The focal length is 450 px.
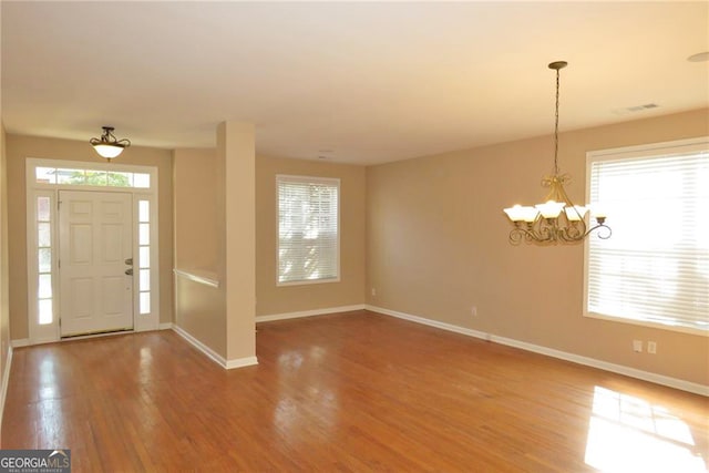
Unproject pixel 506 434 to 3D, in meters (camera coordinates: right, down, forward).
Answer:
(1.14, 1.48, 3.35)

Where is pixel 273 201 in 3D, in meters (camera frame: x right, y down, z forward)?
(-1.35, -0.59, 7.43)

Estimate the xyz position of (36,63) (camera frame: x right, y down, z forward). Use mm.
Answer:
(-2189, -1188, 3080)

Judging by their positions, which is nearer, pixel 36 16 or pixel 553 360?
pixel 36 16

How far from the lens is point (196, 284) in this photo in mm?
5770

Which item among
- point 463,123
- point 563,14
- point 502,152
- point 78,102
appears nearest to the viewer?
point 563,14

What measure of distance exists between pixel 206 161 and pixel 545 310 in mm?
5182

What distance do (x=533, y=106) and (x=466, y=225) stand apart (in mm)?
2541

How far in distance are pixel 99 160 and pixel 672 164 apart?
6.86 metres

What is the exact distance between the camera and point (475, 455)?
10.00ft

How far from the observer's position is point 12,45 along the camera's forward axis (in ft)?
9.07

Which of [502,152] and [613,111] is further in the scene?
[502,152]

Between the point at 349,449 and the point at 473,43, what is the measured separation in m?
2.80

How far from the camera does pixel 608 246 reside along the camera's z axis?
4.90 meters

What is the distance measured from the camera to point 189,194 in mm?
6676

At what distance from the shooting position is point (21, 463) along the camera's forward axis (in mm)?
2881

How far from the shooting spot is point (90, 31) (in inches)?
102

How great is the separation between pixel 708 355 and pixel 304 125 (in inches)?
181

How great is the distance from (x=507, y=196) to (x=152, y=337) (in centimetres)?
521

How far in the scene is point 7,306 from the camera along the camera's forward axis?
4918mm

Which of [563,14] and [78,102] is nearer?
[563,14]

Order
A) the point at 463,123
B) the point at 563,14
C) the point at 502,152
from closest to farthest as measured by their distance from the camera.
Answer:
the point at 563,14 < the point at 463,123 < the point at 502,152

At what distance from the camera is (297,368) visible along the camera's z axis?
4.93 metres
